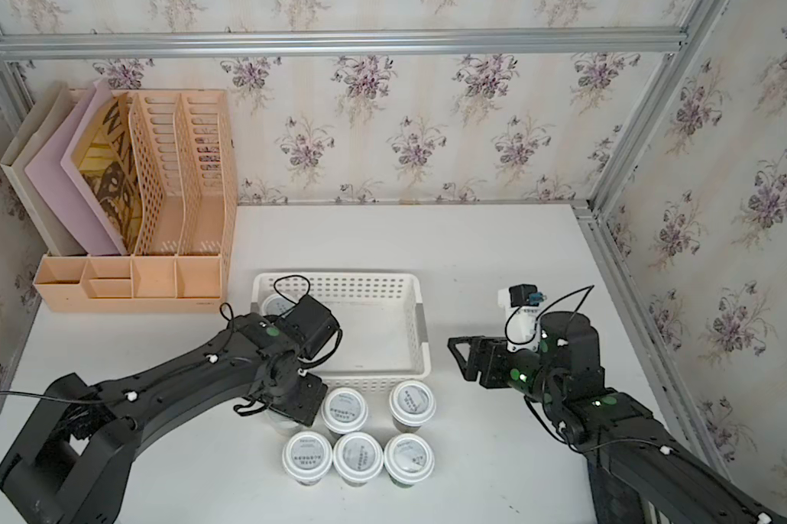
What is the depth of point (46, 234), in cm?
97.1
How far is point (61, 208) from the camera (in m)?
0.936
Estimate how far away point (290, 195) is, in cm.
125.5
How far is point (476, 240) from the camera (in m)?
1.165
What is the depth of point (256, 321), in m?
0.645
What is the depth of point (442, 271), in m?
1.132
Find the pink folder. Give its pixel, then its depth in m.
(74, 204), 0.935 m
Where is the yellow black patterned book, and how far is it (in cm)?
(120, 200), 103.6 cm
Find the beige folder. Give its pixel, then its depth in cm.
(52, 228), 96.3 cm
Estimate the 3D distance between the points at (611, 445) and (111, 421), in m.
0.495
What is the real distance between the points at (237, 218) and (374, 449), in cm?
59.9
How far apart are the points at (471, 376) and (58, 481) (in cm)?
54.0
